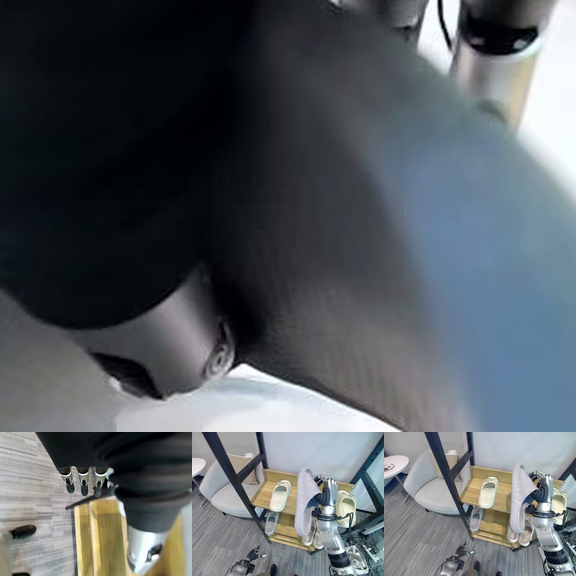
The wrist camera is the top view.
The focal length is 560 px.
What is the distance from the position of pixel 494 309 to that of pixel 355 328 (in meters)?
0.029

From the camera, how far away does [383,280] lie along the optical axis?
0.076m

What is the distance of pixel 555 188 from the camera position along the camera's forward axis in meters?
0.072

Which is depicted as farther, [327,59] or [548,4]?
[548,4]

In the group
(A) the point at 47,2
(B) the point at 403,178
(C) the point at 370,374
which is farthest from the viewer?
(C) the point at 370,374

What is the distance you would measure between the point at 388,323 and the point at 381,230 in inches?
0.64

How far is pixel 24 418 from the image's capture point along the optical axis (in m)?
0.111

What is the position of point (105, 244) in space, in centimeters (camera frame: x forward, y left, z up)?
(6.2, 2.0, -0.3)

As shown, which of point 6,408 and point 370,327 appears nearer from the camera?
point 370,327

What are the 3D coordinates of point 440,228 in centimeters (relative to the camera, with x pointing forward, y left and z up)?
(6.5, -1.7, -0.2)

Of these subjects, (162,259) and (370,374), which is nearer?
(162,259)

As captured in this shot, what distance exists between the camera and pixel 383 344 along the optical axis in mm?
84

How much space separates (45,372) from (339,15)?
0.269 ft

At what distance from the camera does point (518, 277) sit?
0.062m

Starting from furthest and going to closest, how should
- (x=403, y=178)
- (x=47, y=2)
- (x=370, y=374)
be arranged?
(x=370, y=374), (x=403, y=178), (x=47, y=2)

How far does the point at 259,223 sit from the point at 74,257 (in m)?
0.026

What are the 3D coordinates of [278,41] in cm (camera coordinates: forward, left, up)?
(6.6, 0.1, 1.9)

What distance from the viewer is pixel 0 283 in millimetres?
66

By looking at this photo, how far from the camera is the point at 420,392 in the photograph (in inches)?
3.03

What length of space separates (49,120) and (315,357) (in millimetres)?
63

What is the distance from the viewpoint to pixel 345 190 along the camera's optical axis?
0.071 m

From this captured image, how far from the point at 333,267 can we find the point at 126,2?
0.046m

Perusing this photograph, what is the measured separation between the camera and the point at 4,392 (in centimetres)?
10.5
